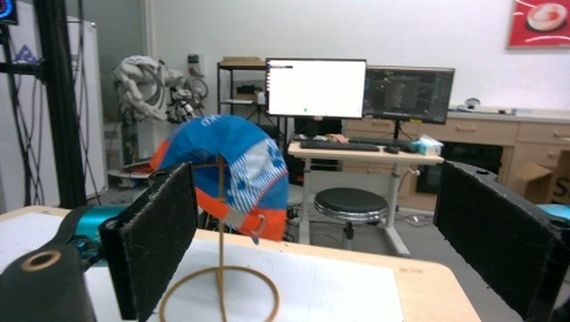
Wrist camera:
> How far apart, point to point, are the spot at pixel (426, 47) and the spot at pixel (71, 167), in feet? Roughly is fine. Answer in JSON.
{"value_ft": 10}
> Give me the depth of the spot at pixel (356, 48). [feet] Roughly is fine. Answer in JSON.
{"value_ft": 10}
> Which has the larger distance to the camera, the spot at pixel (22, 69) or the spot at pixel (426, 47)? Answer in JSON.
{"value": "spot at pixel (426, 47)"}
> Need to know if the spot at pixel (155, 71) is further from the camera than the spot at pixel (34, 180). Answer in JSON.
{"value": true}
> Straight-line distance, the spot at pixel (155, 71) to the spot at pixel (34, 180), in feet? Roughly is fine. Answer in JSON.
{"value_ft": 6}
> please estimate depth for the spot at pixel (455, 118)
[feet] Roughly is fine. Answer in JSON.
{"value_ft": 8}
